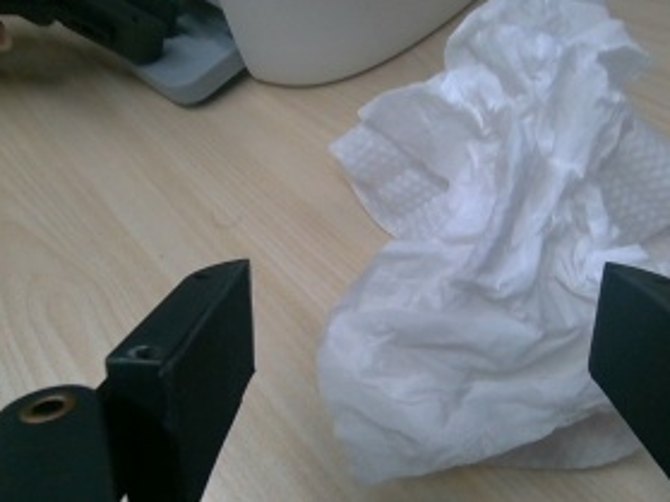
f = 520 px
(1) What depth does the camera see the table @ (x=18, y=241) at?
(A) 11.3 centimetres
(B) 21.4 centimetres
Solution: B
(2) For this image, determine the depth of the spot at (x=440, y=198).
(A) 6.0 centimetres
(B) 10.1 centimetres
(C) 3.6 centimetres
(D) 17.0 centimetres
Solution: D
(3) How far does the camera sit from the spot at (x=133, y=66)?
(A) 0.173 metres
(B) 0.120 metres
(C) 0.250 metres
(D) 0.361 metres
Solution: C
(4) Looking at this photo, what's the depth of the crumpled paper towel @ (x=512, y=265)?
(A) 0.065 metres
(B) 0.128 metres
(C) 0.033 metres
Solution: B
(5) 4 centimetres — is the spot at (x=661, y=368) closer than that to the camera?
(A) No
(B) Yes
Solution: A
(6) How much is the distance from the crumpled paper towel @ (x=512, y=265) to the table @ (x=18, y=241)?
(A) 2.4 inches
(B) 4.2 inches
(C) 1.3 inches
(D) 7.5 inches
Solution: D
